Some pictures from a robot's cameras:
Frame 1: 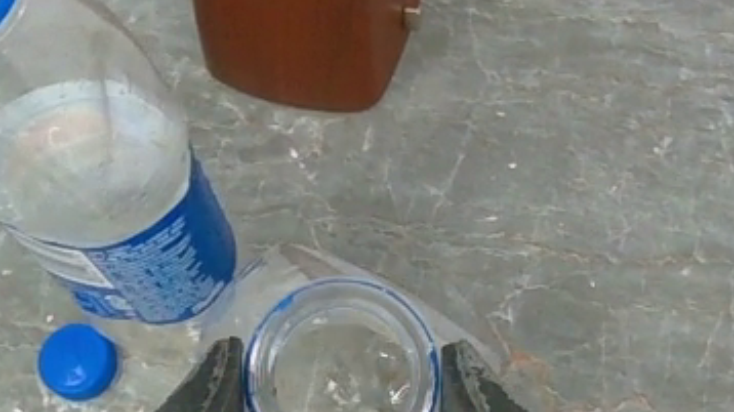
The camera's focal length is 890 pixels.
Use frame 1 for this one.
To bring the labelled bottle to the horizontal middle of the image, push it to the right.
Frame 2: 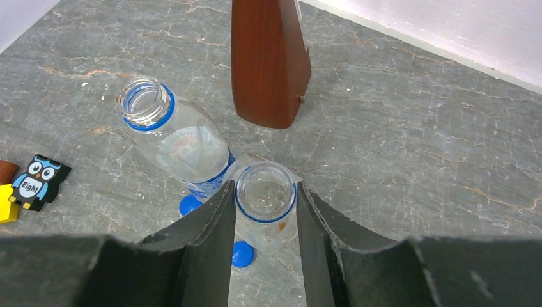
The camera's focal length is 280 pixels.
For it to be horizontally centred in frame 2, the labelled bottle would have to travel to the right.
